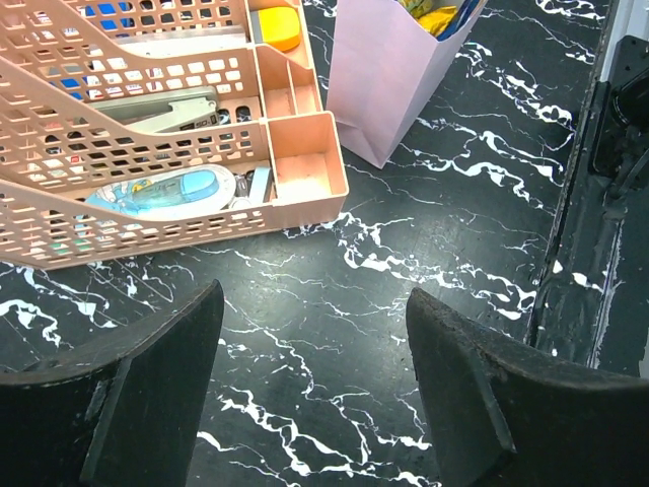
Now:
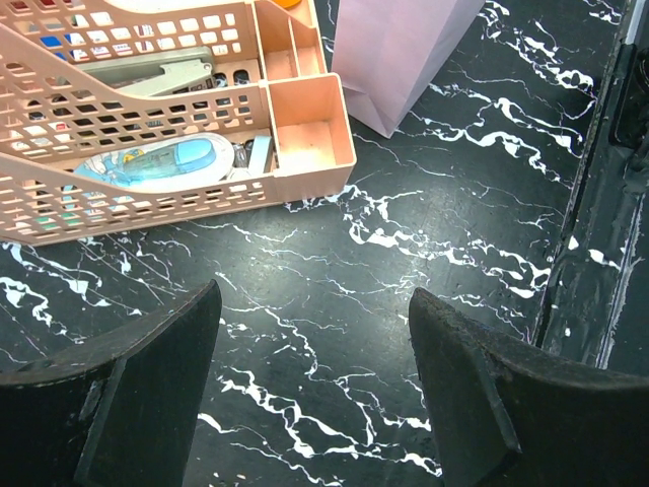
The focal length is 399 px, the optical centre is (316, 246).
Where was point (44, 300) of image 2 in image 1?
[53, 322]
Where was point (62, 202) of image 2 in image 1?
[75, 229]
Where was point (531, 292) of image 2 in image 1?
[518, 314]
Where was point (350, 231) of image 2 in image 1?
[344, 256]
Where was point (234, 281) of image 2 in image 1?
[235, 303]
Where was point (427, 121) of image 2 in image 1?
[417, 152]
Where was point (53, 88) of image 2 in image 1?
[72, 127]
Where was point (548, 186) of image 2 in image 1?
[531, 213]
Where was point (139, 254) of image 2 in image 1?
[145, 277]
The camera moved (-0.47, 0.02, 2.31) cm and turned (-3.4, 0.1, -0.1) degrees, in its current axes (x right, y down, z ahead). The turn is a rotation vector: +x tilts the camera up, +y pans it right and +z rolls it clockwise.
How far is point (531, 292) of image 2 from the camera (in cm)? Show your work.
In image 1: (518, 314)
Lens distortion: small
Corrected for the turn = (518, 314) rotated by (3.4, -0.1, 0.1) degrees = (515, 290)
Shift in x = 515 - 531 = -16 px
Pixels from centre = 515 - 316 = 199 px
Depth = (focal length × move right - pixels from centre × move ahead) / shift = (399 × (-0.47) - 199 × 2.31) / (-16) = (-187.53 - 459.69) / (-16) = -647.22 / (-16) = 40.5 cm
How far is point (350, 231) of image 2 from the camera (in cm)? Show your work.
In image 1: (344, 256)
Lens distortion: small
Corrected for the turn = (344, 256) rotated by (3.4, -0.1, 0.1) degrees = (343, 232)
Shift in x = 343 - 350 = -7 px, too small to triangulate
Depth by eye ≈ 41.0 cm
